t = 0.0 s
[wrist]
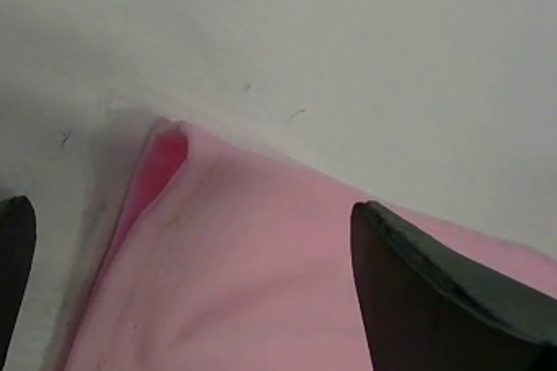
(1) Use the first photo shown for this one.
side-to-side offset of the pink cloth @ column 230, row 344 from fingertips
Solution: 11 millimetres right
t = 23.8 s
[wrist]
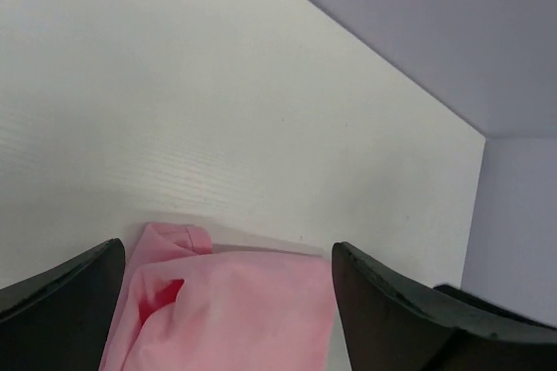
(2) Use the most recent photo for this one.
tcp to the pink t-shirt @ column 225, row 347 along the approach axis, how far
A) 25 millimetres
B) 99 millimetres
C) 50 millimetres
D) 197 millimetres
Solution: A) 25 millimetres
